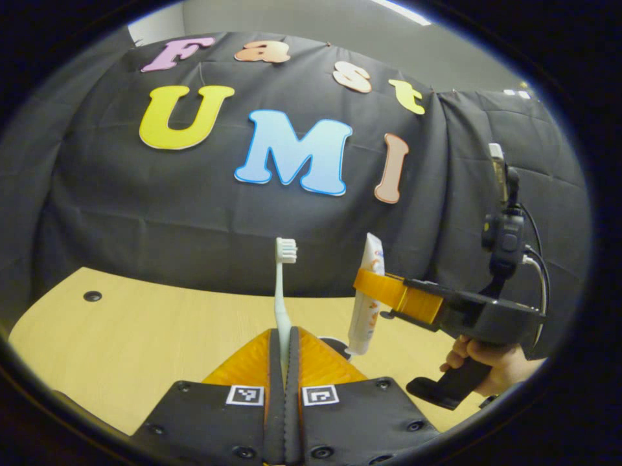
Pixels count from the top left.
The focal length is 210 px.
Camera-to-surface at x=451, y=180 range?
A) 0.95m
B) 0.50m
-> A
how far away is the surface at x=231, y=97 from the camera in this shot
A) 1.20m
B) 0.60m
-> B
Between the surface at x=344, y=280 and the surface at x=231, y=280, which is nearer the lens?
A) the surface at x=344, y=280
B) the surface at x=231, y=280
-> B
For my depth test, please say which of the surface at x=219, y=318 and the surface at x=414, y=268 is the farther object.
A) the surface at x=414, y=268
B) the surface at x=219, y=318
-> A
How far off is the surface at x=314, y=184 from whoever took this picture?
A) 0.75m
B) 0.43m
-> A
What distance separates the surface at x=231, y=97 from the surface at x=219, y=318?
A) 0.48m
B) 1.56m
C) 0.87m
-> C
